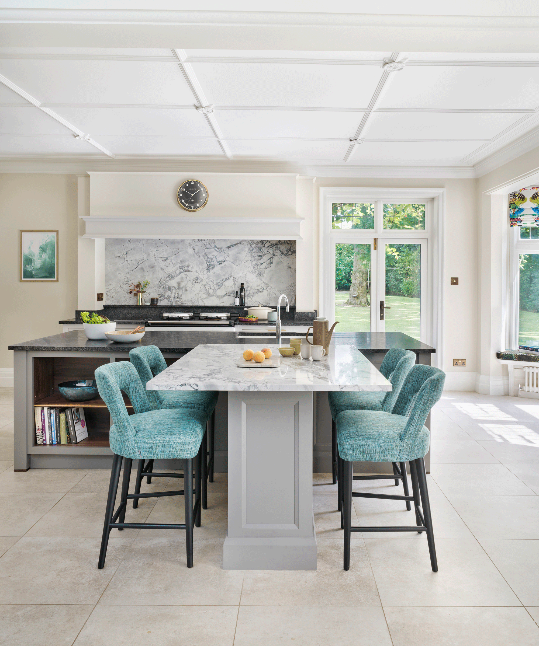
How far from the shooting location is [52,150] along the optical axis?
5301 mm

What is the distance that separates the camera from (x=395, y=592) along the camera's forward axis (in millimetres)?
1986

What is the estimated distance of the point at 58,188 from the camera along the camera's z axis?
576 cm

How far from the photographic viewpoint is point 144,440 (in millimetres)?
2154

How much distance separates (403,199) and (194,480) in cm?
449

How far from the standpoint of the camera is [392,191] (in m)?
5.84

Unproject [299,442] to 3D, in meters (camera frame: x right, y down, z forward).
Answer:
(0.13, 0.53, 2.15)

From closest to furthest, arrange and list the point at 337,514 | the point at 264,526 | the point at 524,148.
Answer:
1. the point at 264,526
2. the point at 337,514
3. the point at 524,148

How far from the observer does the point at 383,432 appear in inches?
86.6

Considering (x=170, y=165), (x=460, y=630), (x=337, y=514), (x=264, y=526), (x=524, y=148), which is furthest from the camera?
(x=170, y=165)

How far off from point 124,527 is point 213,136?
3650 millimetres

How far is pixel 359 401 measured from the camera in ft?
9.00

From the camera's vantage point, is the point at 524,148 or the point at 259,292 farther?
the point at 259,292

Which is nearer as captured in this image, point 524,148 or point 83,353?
point 83,353

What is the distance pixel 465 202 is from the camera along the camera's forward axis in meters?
5.87

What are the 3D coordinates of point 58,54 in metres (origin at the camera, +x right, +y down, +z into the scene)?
(-1.31, -1.67, 3.04)

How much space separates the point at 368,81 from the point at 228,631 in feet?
10.9

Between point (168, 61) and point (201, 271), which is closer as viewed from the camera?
point (168, 61)

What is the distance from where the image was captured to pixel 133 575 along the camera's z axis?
2096 mm

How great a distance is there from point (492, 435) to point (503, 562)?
6.96 feet

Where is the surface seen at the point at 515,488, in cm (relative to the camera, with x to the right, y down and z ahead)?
(154, 104, 305)

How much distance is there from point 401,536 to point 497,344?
3891 mm

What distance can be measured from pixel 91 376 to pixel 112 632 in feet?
6.99
